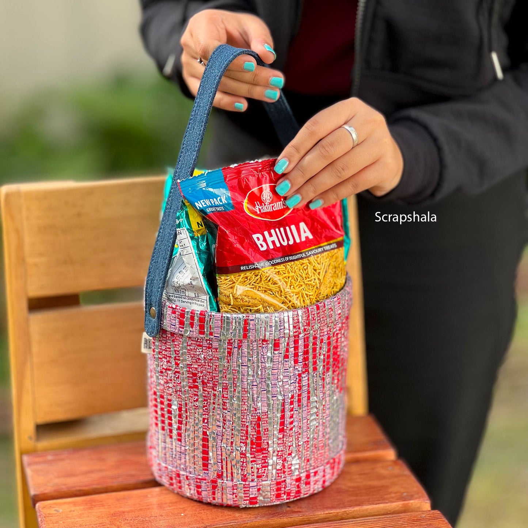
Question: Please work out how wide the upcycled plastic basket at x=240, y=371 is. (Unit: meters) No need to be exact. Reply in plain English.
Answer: The upcycled plastic basket at x=240, y=371 is approximately 0.18 m in width.

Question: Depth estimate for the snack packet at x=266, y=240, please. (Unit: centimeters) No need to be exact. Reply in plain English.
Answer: The snack packet at x=266, y=240 is at a depth of 90 cm.

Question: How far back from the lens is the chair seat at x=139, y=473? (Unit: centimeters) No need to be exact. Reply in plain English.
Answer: The camera is separated from the chair seat at x=139, y=473 by 104 cm.

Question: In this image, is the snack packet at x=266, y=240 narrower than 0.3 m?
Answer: yes

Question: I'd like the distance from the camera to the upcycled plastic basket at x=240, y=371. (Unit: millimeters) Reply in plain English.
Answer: The upcycled plastic basket at x=240, y=371 lies at roughly 929 mm from the camera.

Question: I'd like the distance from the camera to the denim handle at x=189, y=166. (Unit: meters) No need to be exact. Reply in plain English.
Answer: Relative to the camera, the denim handle at x=189, y=166 sits at a depth of 0.89 m.

